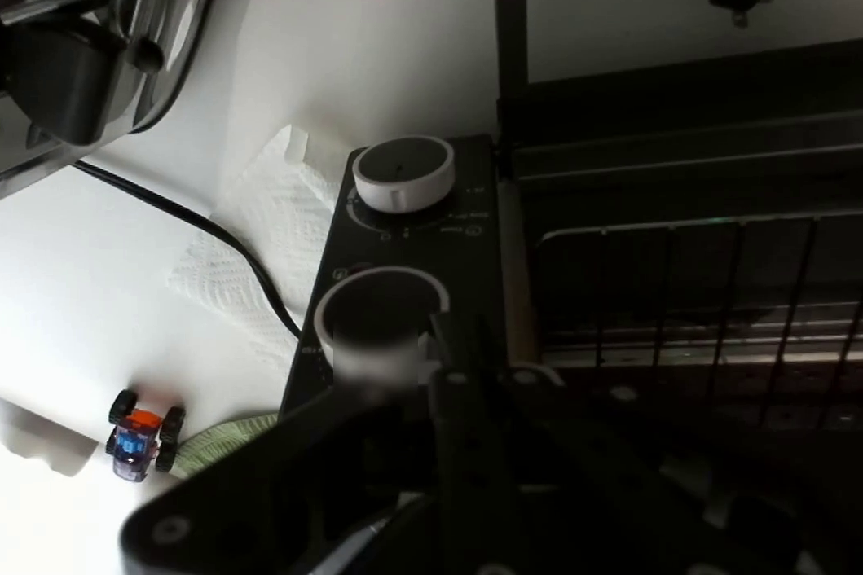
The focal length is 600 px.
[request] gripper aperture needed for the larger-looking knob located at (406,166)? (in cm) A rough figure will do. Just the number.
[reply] 4
